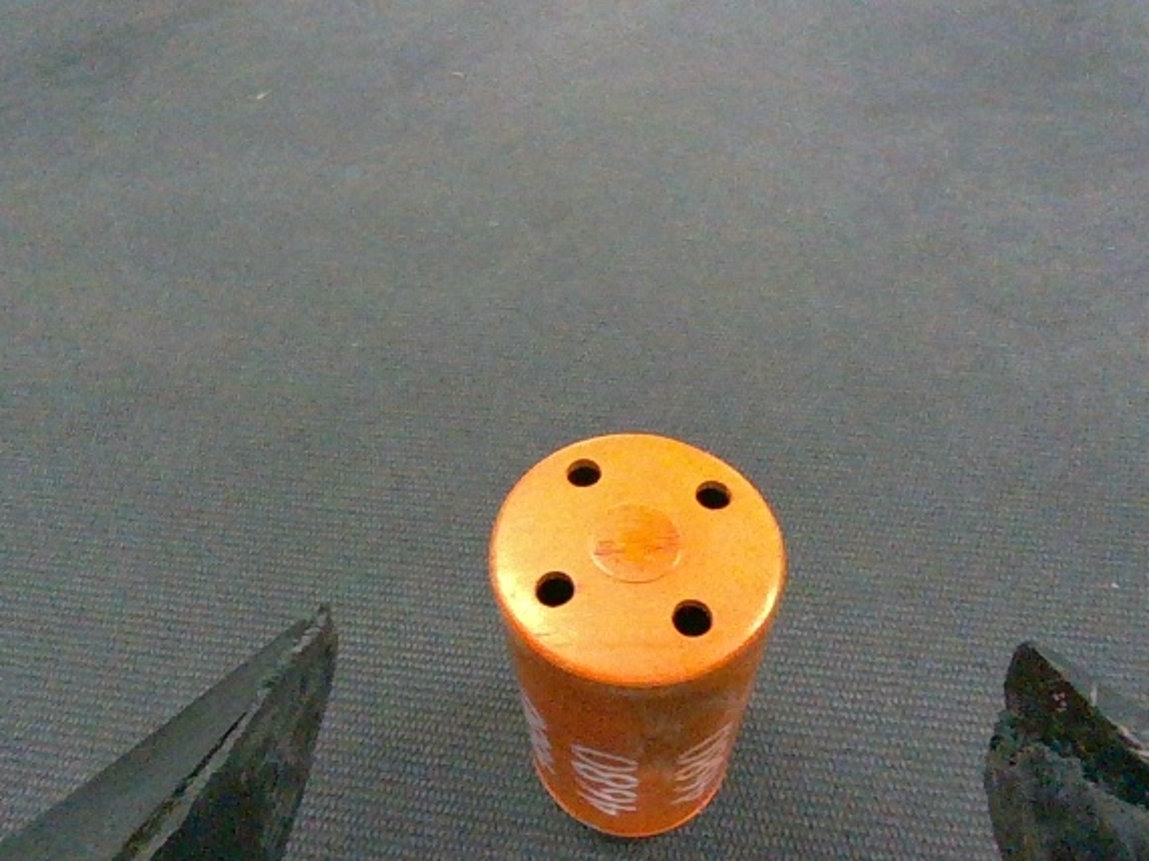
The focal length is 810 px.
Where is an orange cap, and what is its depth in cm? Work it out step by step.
Position in the image: (640, 634)
Endpoints: (494, 590), (754, 673)
Size in pixels = √((754 − 494)² + (673 − 590)²) = 273 px
Physical size ≈ 4.1 cm
Distance = focal length × physical size / size in pixels = 810 × 4.1 / 273 = 12.2 cm
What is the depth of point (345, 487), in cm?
23.7
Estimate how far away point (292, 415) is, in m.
0.26
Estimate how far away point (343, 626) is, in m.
0.21
